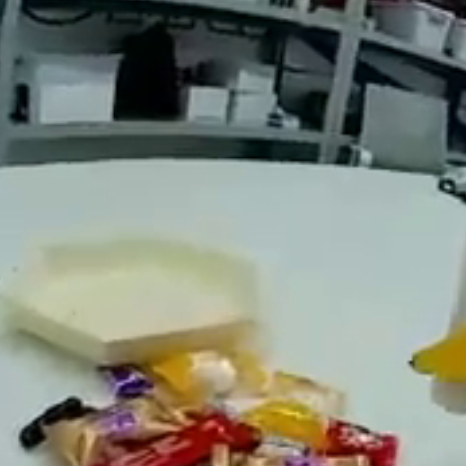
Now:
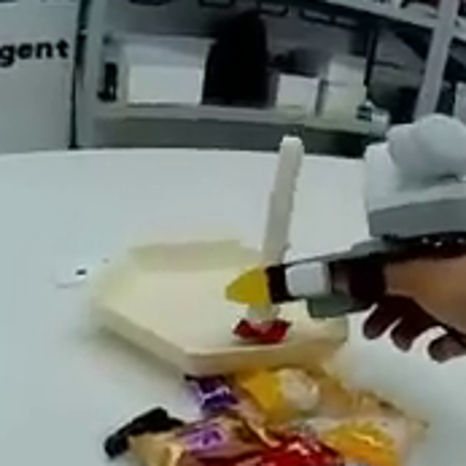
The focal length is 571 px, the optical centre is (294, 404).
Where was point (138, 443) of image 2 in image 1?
[53, 431]
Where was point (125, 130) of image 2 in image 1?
[37, 149]
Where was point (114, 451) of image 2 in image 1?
[30, 441]
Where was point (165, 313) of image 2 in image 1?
[78, 307]
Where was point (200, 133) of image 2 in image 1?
[112, 147]
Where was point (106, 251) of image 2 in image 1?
[17, 259]
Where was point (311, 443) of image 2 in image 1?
[227, 419]
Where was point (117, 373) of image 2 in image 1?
[32, 369]
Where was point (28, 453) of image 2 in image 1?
out of view
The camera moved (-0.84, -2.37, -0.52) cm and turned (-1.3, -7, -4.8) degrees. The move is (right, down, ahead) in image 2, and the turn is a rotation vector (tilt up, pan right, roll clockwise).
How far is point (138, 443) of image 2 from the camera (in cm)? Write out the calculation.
Match in image 1: (53, 431)
Lens distortion: too large to triangulate
Depth ≈ 30.9 cm
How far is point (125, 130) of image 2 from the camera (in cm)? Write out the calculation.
Match in image 1: (37, 149)
Lens distortion: too large to triangulate
Depth ≈ 226.6 cm
